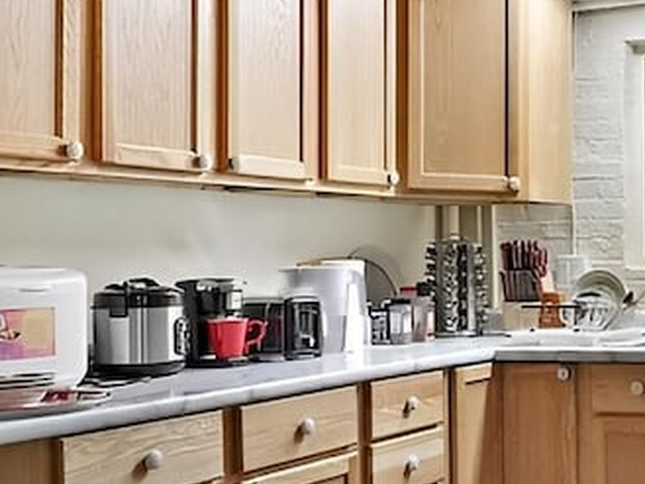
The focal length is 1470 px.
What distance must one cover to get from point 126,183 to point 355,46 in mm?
970

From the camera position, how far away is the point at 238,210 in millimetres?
4311

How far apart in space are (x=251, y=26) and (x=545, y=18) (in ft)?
4.95

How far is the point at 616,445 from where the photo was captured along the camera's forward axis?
4307 mm

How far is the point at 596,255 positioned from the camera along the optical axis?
5.34 metres

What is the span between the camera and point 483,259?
5116mm

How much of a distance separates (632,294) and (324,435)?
209 centimetres

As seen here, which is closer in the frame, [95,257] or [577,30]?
[95,257]

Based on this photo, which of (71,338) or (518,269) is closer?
(71,338)

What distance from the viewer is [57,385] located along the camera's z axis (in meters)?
3.09

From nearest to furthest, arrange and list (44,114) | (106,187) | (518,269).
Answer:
(44,114) < (106,187) < (518,269)

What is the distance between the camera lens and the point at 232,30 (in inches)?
150

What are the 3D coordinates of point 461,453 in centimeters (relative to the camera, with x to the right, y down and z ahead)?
(40, 61, 422)

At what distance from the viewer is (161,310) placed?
348 centimetres

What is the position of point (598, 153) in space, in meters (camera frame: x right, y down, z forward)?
(1.01, -0.32, 5.33)

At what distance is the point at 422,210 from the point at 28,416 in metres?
2.86

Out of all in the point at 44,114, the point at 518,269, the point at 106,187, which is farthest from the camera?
the point at 518,269

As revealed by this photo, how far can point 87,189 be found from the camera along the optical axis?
3715 millimetres

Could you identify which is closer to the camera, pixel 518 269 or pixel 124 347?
pixel 124 347

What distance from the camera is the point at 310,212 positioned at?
4665 millimetres

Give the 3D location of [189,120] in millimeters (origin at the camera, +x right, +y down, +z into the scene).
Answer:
(-328, -300, 3645)

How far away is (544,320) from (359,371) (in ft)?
5.67

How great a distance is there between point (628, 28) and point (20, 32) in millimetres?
2808
